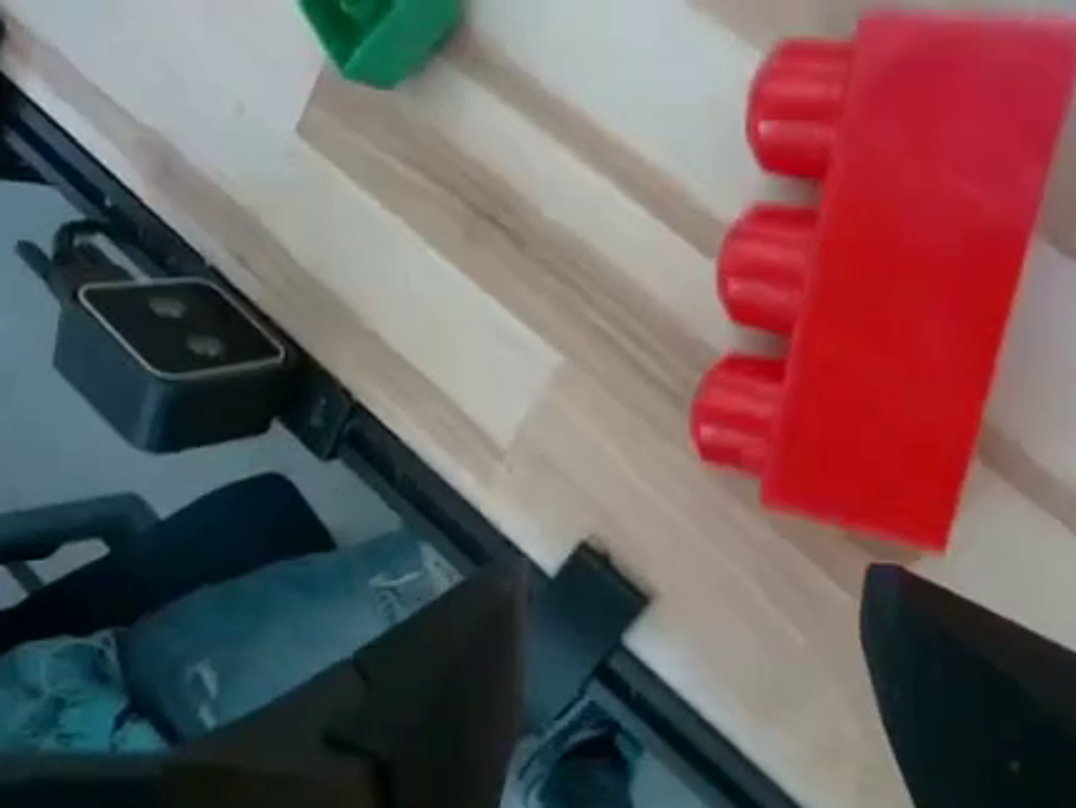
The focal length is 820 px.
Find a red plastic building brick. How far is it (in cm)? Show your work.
Position in the image: (907, 113)
Edges: (745, 215), (1013, 287)
Size in pixels = √((1013 - 745)² + (287 - 215)²) = 278 px
True size ≈ 5.3 cm
Distance from the camera = focal length · true size / size in pixels = 820 · 5.3 / 278 = 15.6 cm
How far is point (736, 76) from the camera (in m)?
0.185
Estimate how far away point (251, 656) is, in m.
0.649
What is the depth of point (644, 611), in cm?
21.8
